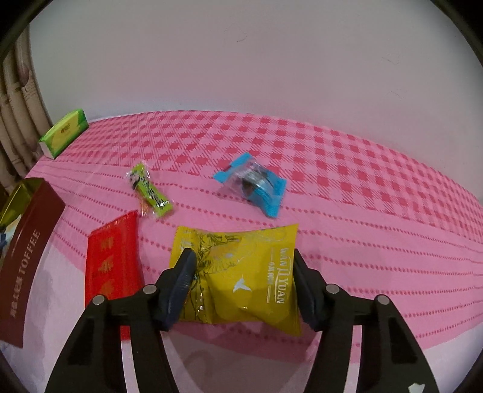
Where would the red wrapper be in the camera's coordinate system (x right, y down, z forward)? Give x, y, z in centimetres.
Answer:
(-8.9, 4.8, 10.3)
